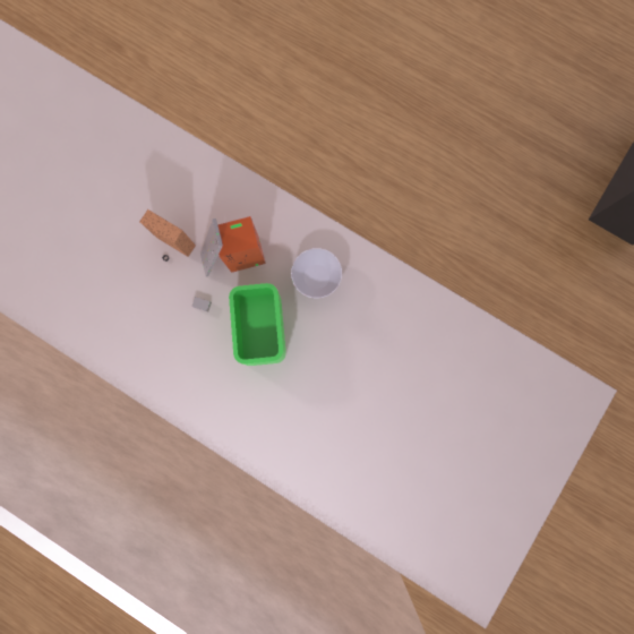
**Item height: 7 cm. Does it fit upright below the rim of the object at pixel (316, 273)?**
no

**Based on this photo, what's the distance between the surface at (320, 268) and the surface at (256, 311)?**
17 cm

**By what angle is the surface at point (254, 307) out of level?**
0°

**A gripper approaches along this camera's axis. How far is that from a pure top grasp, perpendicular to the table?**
8°

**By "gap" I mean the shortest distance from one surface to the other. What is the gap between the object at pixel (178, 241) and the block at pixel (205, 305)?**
9 cm

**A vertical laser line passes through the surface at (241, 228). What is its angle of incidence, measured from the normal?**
0°

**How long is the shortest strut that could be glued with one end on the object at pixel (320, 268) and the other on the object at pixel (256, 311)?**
4 cm

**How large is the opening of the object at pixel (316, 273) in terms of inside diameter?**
10 cm

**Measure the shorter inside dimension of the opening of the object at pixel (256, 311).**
8 cm

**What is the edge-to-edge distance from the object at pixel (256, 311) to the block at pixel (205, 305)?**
5 cm

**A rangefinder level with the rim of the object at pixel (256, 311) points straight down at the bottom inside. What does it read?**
8 cm

